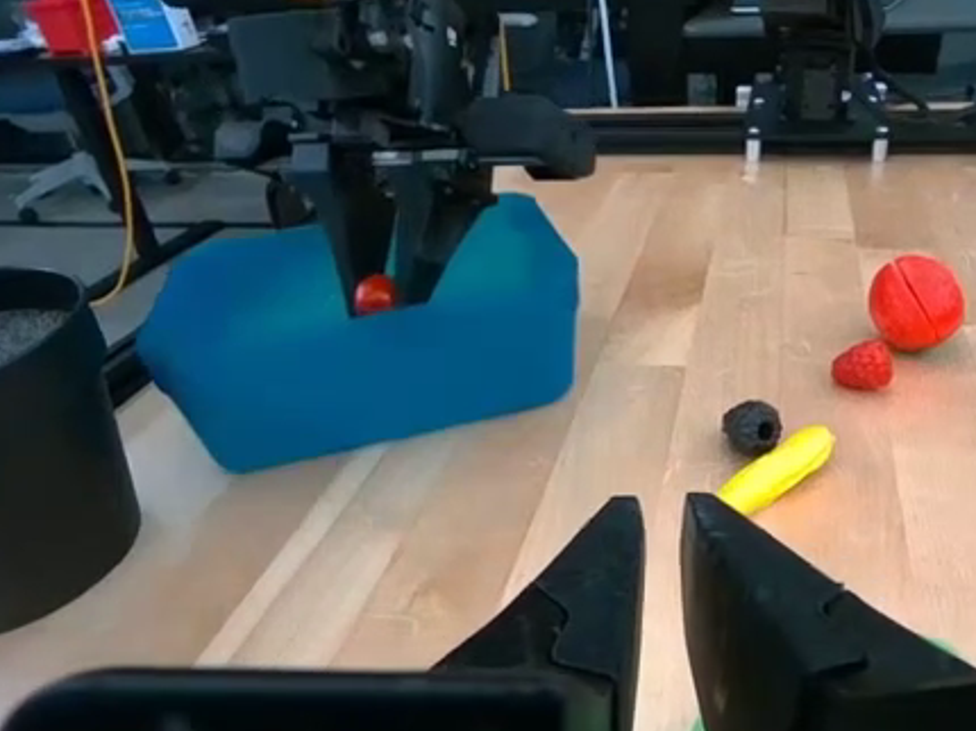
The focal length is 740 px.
If something struck the dark pot at pixel 3,514 on its right as seen in the photo, would the dark pot at pixel 3,514 move toward the edge or the middle of the frame?
[a] the middle
[b] the edge
[b]
In the camera view, is neither 'the gripper is right of the dark berry at pixel 750,423' nor 'the dark berry at pixel 750,423 is left of the gripper' false?
[a] no
[b] yes
[a]
